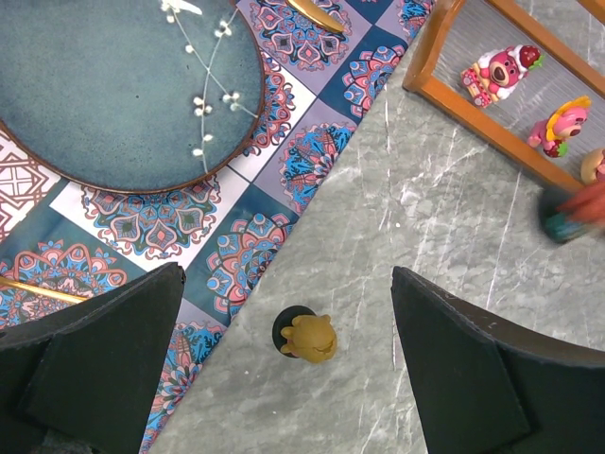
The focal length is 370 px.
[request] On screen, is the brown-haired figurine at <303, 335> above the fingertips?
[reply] no
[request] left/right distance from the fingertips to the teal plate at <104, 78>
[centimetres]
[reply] left 16.0
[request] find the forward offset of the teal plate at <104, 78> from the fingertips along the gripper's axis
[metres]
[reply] 0.206
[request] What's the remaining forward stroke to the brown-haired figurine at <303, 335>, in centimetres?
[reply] 4.1
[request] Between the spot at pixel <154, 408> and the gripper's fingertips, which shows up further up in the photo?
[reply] the gripper's fingertips
